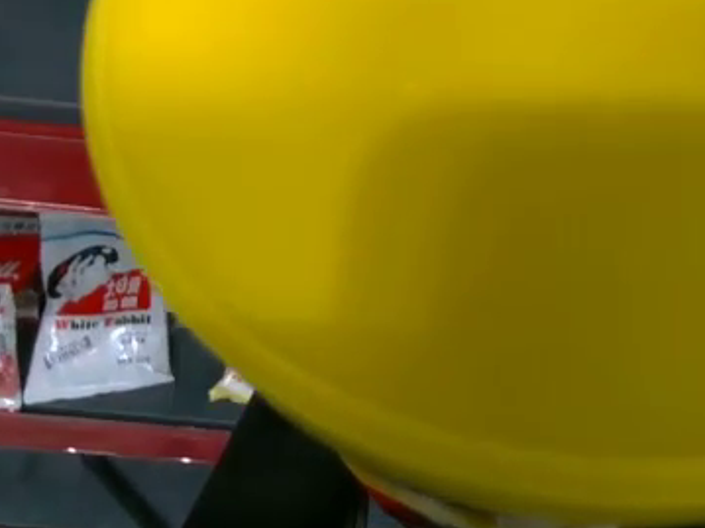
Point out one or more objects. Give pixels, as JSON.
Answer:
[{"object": "yellow-lidded chip can", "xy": [566, 179]}]

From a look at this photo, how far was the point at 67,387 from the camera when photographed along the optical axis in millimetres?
652

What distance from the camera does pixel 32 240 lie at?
27.91 inches

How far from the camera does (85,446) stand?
67.4 cm

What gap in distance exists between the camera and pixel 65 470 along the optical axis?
1.015 m

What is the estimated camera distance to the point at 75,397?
0.653 metres

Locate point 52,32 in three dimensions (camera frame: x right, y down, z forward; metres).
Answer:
(-0.135, -0.105, 0.308)

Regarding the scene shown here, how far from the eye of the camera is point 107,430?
65.4 cm

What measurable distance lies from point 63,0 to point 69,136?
0.283 ft

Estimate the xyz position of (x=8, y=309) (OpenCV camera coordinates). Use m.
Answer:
(-0.328, 0.043, 0.663)

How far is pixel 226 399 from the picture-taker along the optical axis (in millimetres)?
648

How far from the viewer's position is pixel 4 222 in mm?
744

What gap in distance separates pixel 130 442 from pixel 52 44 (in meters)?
0.460
